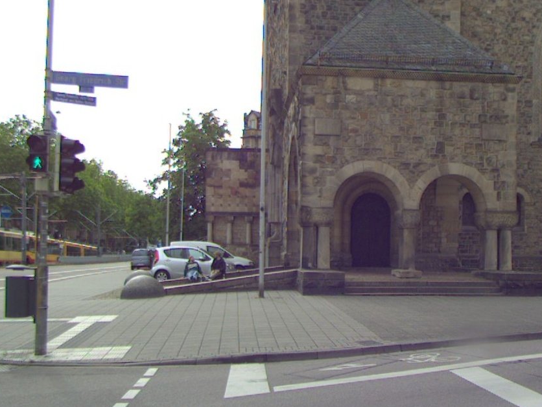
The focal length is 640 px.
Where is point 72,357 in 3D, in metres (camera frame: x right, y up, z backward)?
(-2.88, -2.16, -9.31)

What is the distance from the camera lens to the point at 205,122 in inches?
2084

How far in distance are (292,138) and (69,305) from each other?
11.0 m

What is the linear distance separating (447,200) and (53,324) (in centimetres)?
1767

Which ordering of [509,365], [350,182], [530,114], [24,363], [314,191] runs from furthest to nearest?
[530,114] > [350,182] > [314,191] > [24,363] > [509,365]

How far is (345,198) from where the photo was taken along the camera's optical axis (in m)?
25.8

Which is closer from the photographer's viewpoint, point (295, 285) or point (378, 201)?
point (295, 285)

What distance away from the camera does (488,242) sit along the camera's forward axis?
20.2 meters

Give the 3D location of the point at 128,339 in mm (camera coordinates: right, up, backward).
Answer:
(-2366, -2174, -10629)

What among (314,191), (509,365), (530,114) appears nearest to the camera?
(509,365)

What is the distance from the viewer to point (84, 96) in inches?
404

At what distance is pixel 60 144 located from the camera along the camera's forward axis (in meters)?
9.84

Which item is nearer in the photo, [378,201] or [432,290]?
[432,290]

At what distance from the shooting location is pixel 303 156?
19.9 meters

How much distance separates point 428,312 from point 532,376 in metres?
6.11

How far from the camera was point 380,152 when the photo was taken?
66.0ft

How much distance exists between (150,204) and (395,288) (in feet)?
136

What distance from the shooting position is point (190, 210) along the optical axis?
51.0 m

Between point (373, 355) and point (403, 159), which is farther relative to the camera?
point (403, 159)

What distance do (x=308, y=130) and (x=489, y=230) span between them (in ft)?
21.7

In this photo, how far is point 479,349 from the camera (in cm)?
959

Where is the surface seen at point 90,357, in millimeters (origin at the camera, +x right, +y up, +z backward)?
(-2615, -2150, -9299)

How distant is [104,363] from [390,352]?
13.8 feet
